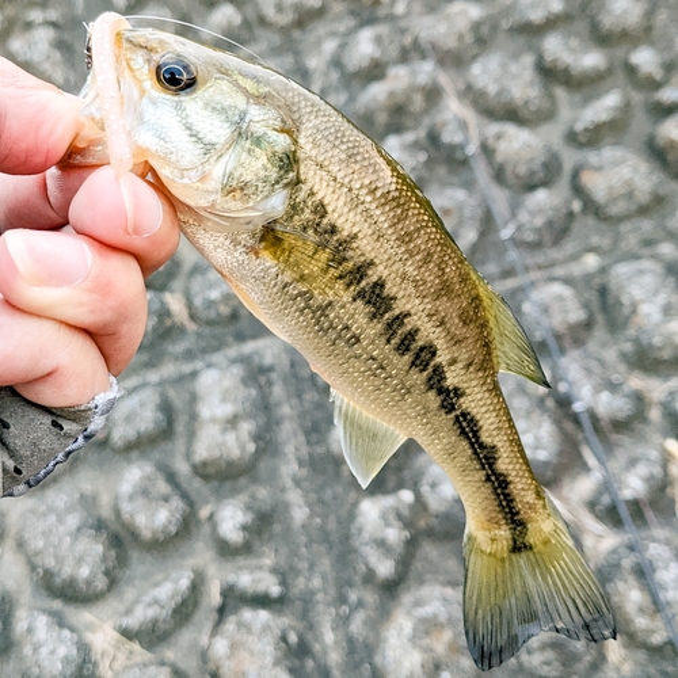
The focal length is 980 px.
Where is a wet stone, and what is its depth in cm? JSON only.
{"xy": [227, 423], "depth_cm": 102.3}
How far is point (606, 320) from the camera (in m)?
1.05
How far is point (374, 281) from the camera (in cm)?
71.6
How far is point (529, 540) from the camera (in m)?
0.81
